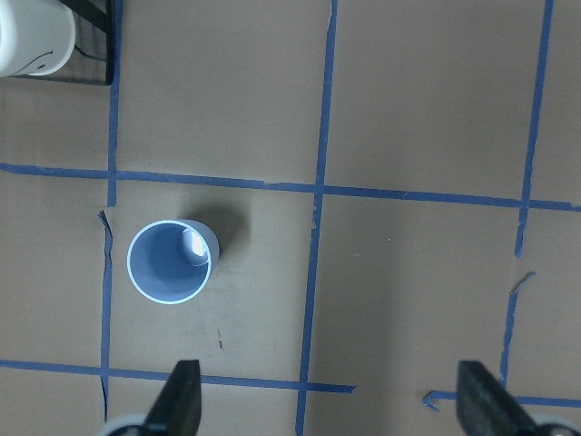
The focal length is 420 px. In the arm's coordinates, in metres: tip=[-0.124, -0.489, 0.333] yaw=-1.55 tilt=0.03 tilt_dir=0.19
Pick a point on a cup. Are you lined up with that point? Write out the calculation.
Cup: at (172, 254)
Going straight down, the gripper lands at: (305, 246)
Error right in the picture ≈ -0.153 m
Error up in the picture ≈ -0.008 m
Picture right, in the arm's axes = (cos(yaw), sin(yaw)) = (cos(-1.55), sin(-1.55)) = (0.021, -1.000)
Picture up, in the arm's axes = (-sin(yaw), cos(yaw)) = (1.000, 0.021)
Move = error right × picture right + error up × picture up = -0.153 × (0.021, -1.000) + (-0.008) × (1.000, 0.021) = (-0.011, 0.153) m
Goal = tip + move = (-0.124, -0.489) + (-0.011, 0.153) = (-0.135, -0.336) m
Length of the move = √((-0.011)² + 0.153²) = 0.153 m
Lined up (within 0.02 m)? 0.153 ≥ 0.02, so no
